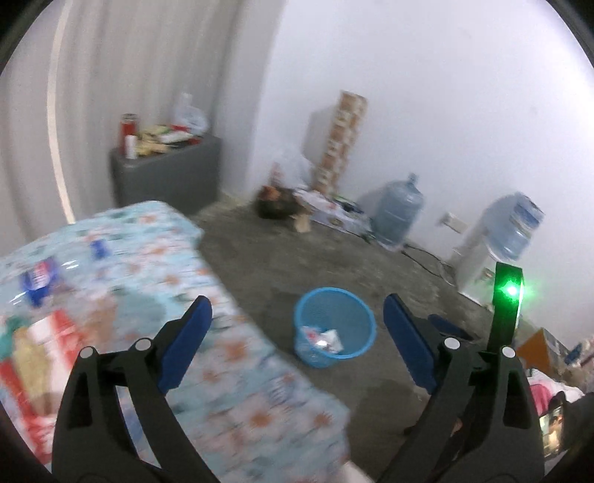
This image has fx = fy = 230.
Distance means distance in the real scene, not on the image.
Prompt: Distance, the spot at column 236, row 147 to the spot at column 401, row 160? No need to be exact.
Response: 103 centimetres

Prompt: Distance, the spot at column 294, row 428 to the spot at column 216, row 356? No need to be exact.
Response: 13 centimetres

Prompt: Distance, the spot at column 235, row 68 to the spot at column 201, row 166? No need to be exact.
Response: 61 centimetres

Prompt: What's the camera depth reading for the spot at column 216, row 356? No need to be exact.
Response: 25 centimetres

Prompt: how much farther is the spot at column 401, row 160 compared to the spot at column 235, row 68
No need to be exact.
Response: 31 centimetres

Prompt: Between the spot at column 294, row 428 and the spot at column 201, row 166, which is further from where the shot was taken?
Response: the spot at column 201, row 166

